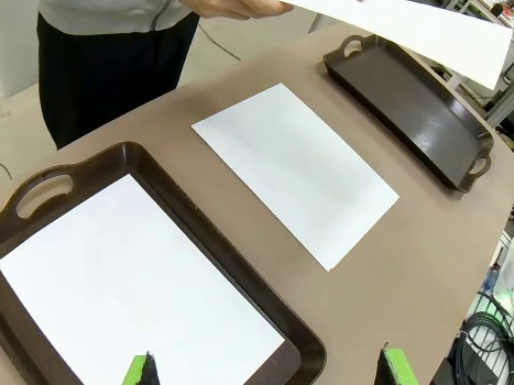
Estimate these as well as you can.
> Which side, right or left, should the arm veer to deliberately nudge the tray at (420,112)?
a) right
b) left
a
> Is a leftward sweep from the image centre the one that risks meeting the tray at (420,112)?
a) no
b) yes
a
